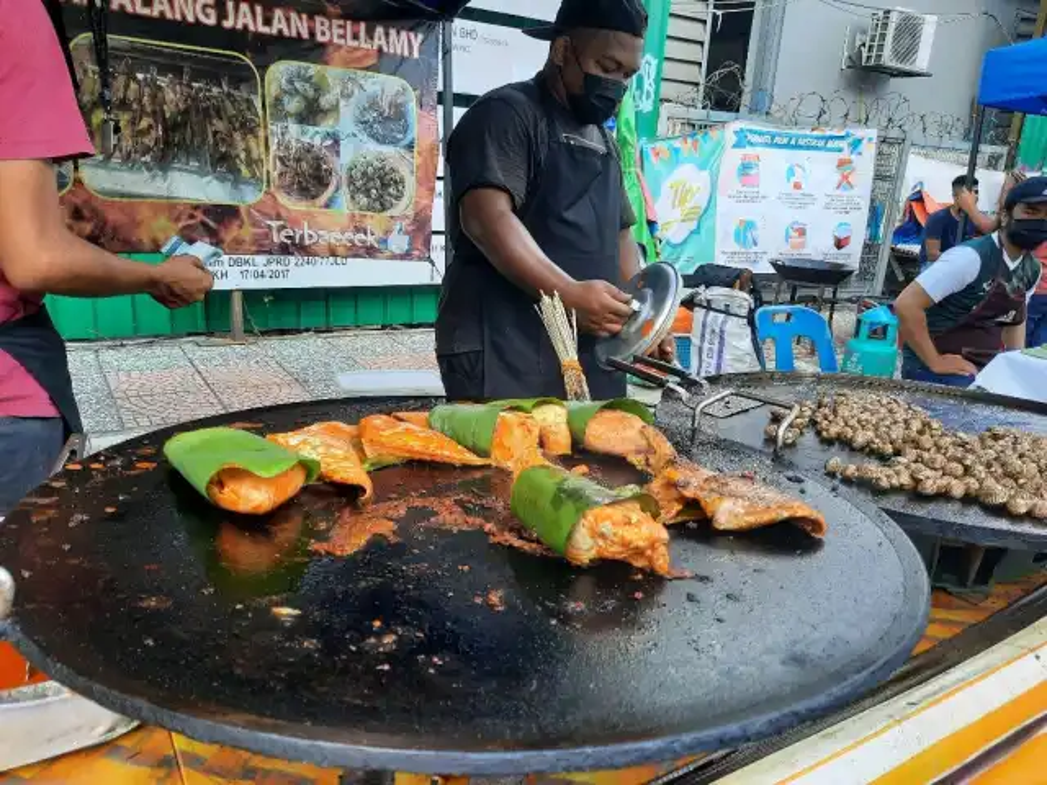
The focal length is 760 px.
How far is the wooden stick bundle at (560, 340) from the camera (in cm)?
242.8
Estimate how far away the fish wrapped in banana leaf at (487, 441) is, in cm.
177.1
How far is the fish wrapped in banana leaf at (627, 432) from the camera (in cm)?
188.5
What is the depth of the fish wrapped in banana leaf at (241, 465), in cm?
138.5
